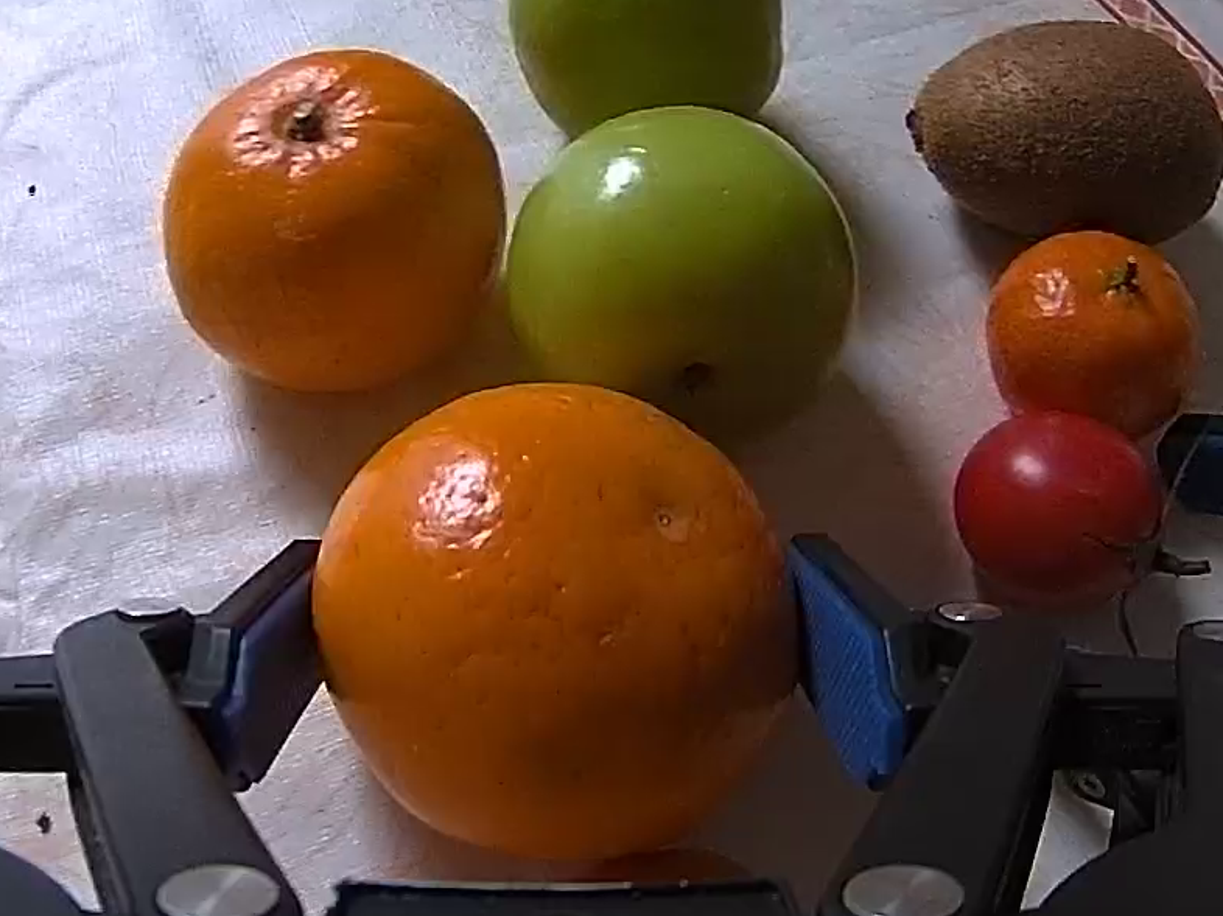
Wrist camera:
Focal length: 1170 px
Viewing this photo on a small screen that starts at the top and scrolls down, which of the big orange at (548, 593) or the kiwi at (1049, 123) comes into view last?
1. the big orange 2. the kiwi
1

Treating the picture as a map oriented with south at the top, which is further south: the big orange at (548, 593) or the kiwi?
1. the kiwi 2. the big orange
1

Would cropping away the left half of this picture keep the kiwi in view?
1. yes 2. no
1

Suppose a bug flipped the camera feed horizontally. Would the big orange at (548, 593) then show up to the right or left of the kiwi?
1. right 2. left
1

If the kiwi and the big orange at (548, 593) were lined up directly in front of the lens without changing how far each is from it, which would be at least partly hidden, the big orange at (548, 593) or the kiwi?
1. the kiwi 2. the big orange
1

